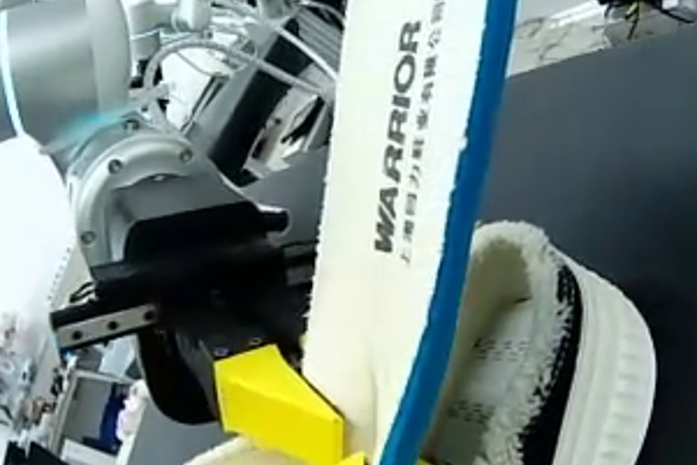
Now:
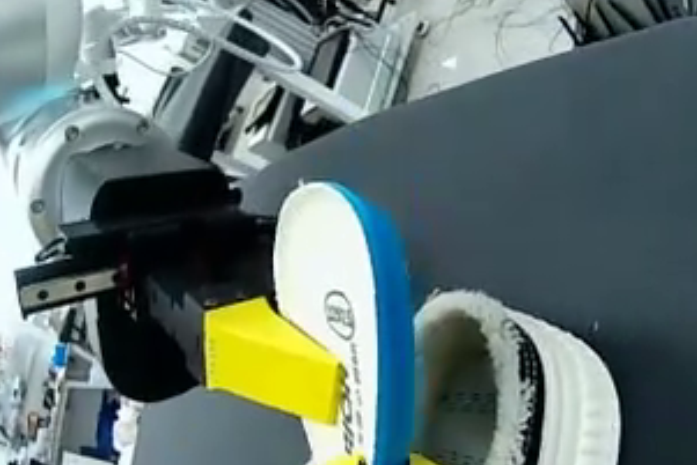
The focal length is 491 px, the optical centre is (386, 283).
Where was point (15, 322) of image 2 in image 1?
[34, 308]
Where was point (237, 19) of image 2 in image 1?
[282, 32]
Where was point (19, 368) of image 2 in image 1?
[31, 352]
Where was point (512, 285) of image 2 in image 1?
hidden
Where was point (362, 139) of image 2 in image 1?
hidden
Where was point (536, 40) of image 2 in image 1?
hidden
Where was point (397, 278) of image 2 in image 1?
moved
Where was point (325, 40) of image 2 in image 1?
hidden
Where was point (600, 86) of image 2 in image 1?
[628, 81]
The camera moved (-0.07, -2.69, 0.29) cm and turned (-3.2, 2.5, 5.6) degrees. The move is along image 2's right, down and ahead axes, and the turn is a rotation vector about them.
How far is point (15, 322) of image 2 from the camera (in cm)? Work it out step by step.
Match in image 1: (34, 308)
Lens distortion: too large to triangulate
Depth by eye ≈ 333.7 cm
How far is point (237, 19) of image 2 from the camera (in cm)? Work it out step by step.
Match in image 1: (282, 32)
Lens distortion: too large to triangulate
Depth by eye ≈ 121.1 cm
